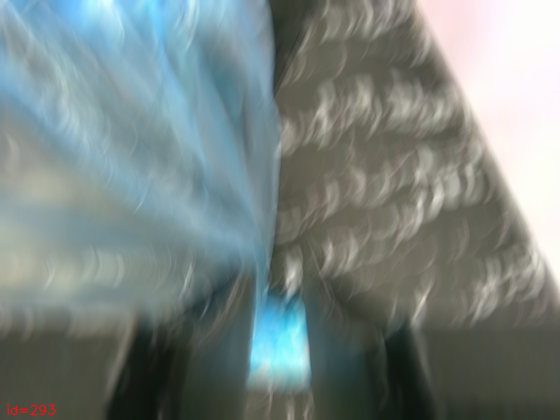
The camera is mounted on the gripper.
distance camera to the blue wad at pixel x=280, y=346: 0.318m
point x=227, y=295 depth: 0.094m
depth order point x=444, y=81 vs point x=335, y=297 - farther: point x=444, y=81
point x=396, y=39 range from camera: 0.471m
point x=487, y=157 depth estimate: 0.460m
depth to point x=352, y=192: 0.407m
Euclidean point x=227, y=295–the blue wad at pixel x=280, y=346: 0.246m
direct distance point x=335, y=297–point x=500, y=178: 0.464m
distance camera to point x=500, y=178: 0.457m
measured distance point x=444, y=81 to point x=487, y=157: 0.120m
